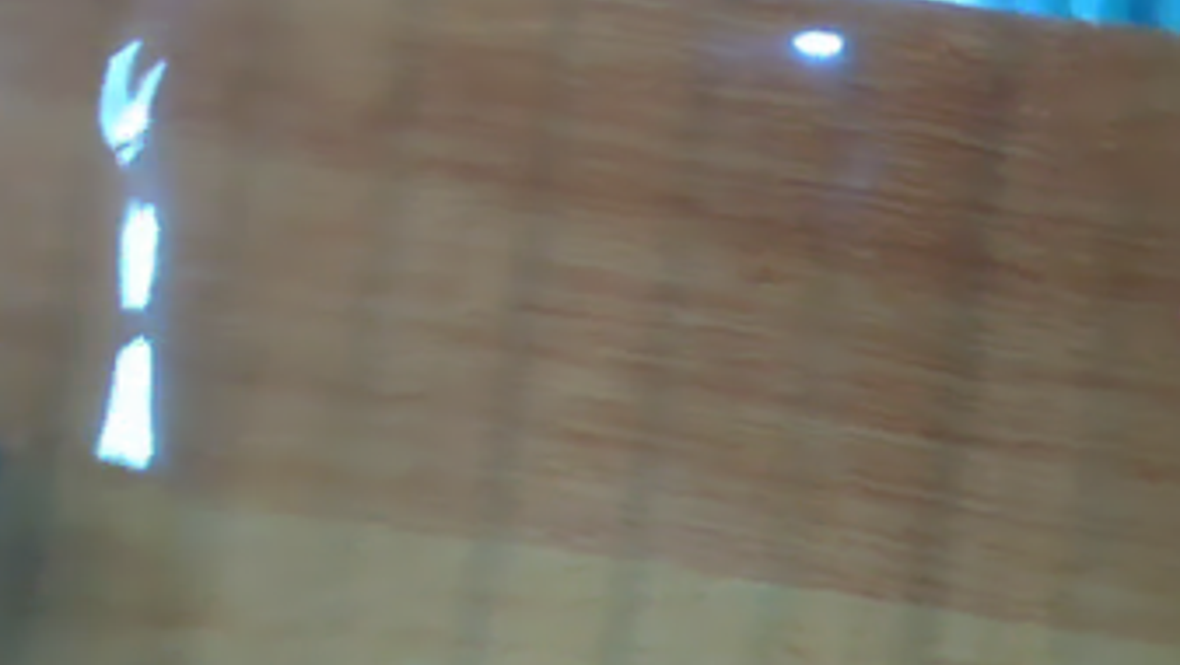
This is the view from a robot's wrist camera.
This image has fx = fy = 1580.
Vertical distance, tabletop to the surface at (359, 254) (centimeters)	0.0
